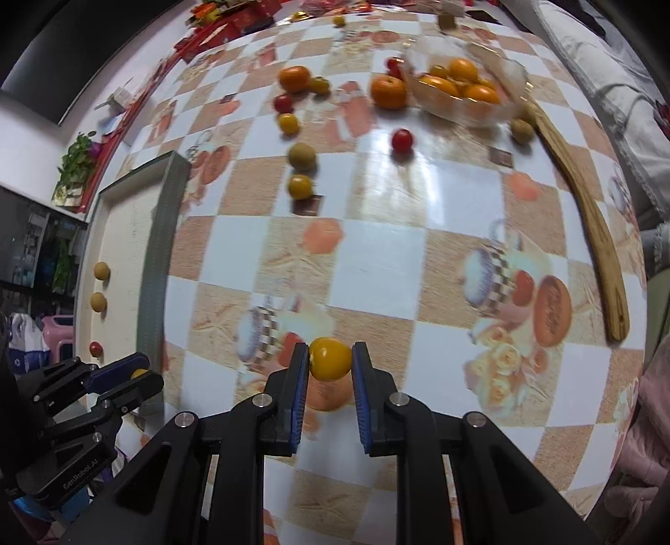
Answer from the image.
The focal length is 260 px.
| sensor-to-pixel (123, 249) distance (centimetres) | 26.2 |
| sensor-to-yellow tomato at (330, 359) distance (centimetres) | 11.4 |
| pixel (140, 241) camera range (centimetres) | 25.2 |
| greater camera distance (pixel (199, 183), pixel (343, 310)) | pixel (199, 183) |
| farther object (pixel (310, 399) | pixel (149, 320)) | pixel (149, 320) |
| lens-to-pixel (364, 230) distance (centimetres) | 18.5 |
